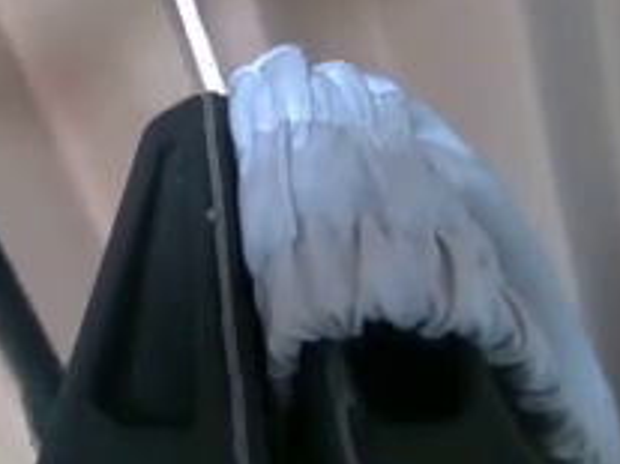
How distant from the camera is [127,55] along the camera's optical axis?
23.98 inches

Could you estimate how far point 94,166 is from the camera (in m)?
0.663

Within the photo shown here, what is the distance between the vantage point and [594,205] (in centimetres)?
76.3

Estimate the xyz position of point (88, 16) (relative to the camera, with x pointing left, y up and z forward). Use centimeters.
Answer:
(13.8, 13.4, 59.0)

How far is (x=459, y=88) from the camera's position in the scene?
67.8cm

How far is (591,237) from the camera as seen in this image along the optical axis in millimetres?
781

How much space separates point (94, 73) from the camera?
61.5cm

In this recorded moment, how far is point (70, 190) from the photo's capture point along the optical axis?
669mm

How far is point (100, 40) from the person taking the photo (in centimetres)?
60.1

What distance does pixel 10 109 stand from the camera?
0.620m

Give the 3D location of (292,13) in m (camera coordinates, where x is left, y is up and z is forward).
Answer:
(0.013, 0.139, 0.619)
